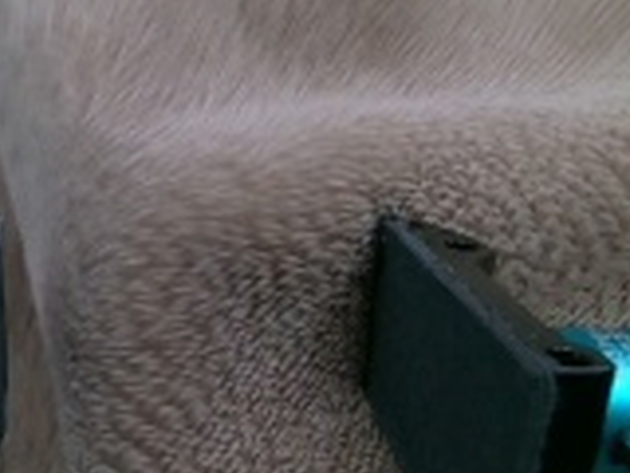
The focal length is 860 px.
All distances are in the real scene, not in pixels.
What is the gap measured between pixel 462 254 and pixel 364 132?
0.107 ft

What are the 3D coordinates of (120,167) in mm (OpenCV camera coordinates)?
(-27, -10, 116)

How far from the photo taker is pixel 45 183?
4.62 inches

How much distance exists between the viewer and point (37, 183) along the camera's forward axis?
0.119 meters

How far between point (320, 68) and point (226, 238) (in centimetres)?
5.7

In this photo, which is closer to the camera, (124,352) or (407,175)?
(124,352)

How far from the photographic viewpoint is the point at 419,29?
0.547 ft

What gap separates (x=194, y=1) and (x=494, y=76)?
0.054 meters

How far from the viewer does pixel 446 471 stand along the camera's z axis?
8.8 centimetres

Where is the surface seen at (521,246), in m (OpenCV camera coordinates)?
(0.026, 0.001, 0.122)

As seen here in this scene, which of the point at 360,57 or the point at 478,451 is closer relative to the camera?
the point at 478,451

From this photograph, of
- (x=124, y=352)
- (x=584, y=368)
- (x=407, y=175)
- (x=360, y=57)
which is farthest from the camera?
(x=360, y=57)

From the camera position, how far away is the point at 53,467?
111 mm

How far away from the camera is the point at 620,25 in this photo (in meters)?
0.174

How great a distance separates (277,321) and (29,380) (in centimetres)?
3.7

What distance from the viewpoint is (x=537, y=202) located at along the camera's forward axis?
123 mm

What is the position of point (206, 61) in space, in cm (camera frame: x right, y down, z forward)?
(-1.9, -3.0, 14.6)

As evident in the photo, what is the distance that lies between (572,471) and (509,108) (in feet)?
0.235

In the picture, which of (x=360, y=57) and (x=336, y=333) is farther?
(x=360, y=57)

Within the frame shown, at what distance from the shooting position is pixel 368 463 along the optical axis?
0.342ft

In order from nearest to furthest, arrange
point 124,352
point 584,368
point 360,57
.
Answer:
point 584,368 < point 124,352 < point 360,57

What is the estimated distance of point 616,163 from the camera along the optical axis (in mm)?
127
